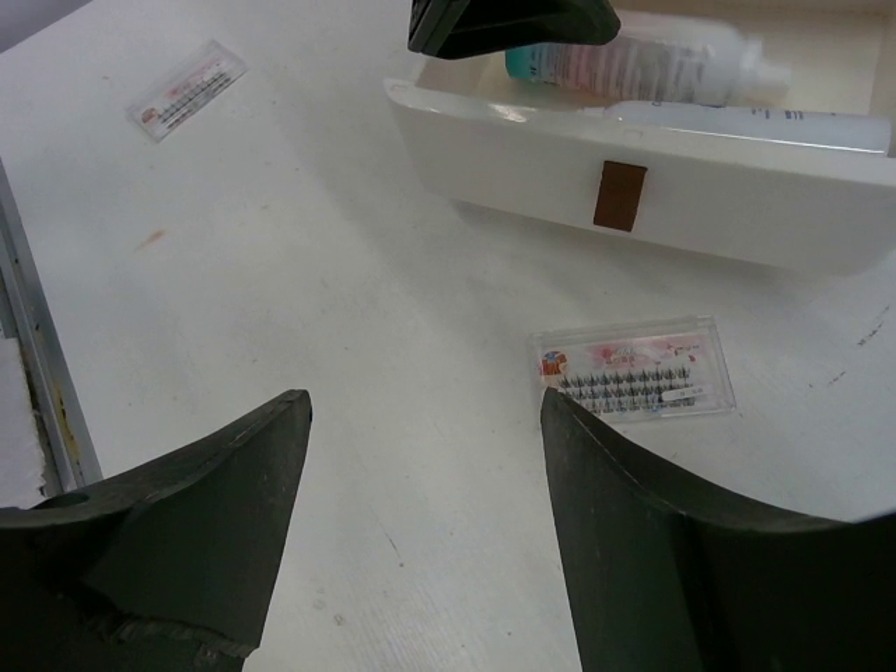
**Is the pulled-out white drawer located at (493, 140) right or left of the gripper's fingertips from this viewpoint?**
right

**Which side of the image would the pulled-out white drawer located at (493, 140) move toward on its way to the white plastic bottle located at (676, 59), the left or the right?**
right

